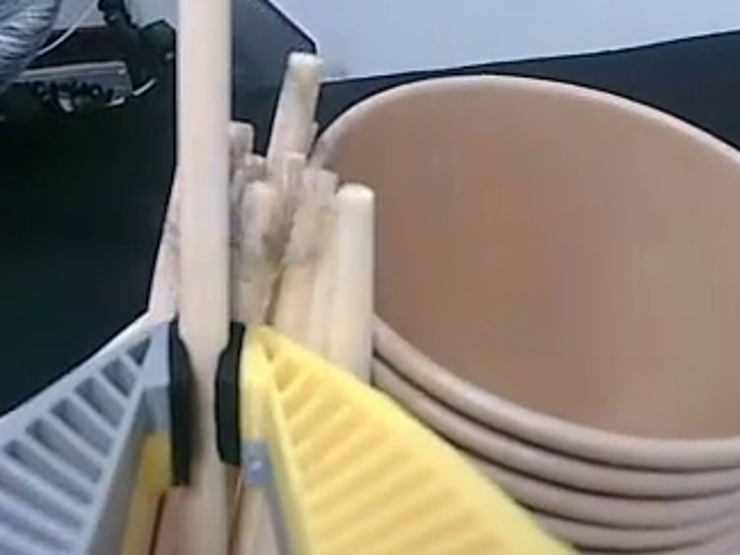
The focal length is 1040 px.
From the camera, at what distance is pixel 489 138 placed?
17.9 centimetres

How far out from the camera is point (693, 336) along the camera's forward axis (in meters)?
0.18

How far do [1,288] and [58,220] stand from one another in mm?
40

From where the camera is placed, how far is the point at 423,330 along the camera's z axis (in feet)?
0.64

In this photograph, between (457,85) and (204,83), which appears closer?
(204,83)

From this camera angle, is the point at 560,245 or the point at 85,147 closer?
the point at 560,245

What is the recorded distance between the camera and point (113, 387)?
11.3 cm

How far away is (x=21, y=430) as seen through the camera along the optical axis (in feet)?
0.34

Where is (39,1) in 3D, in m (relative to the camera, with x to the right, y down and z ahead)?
(-0.127, -0.106, 0.381)

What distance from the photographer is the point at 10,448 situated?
0.10 meters

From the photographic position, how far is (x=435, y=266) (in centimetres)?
19.0

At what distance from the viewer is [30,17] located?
382mm

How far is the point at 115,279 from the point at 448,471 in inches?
10.60

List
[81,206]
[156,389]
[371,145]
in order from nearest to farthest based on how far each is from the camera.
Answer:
[156,389]
[371,145]
[81,206]

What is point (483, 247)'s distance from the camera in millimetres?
192

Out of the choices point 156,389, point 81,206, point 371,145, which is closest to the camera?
point 156,389

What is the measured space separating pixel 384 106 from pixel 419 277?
3.7cm

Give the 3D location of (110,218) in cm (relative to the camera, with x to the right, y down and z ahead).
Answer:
(-9.5, -2.1, 37.5)

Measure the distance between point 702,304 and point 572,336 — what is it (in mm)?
26

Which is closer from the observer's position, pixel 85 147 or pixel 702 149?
pixel 702 149

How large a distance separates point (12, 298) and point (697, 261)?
0.771ft

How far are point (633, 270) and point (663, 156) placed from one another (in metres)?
0.02

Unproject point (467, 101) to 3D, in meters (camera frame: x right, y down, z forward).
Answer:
(0.016, -0.029, 0.174)
